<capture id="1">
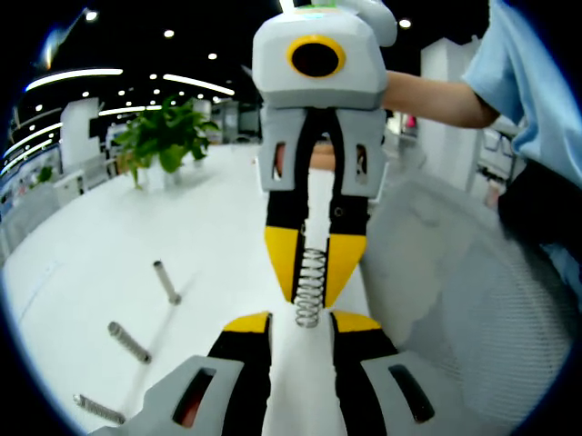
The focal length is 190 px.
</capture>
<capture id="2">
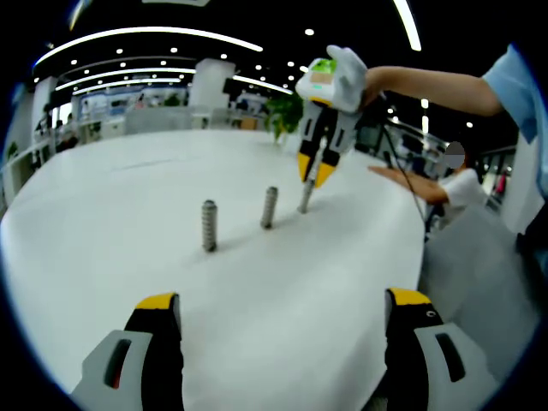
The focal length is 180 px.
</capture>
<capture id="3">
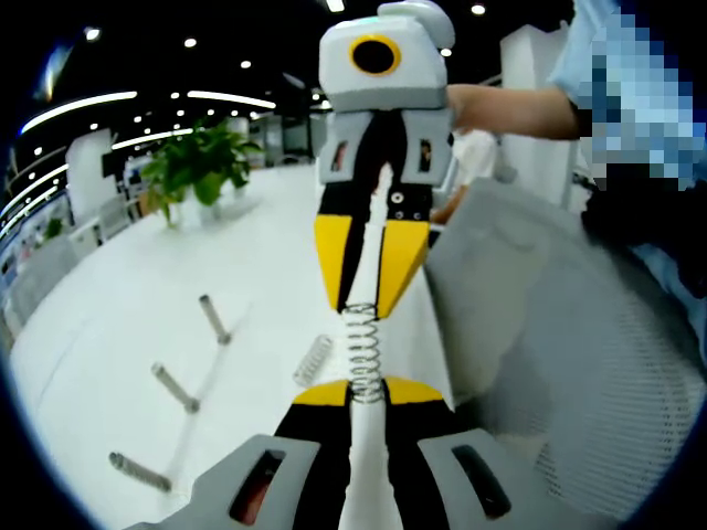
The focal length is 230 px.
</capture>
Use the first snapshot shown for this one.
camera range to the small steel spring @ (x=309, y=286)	4.4 inches
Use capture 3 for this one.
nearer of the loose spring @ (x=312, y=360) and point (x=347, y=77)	Point (x=347, y=77)
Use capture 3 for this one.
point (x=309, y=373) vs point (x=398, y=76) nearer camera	Point (x=398, y=76)
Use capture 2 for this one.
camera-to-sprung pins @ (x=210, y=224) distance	6.6 inches
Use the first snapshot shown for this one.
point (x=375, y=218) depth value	11.8 inches
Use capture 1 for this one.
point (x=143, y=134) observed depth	14.9 inches
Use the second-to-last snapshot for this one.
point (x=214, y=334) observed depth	4.3 inches
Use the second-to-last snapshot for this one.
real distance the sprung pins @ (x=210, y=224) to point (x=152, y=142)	25.8 inches
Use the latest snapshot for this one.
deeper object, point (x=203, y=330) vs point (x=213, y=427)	Point (x=203, y=330)
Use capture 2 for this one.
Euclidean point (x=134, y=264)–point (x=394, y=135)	221.9 inches
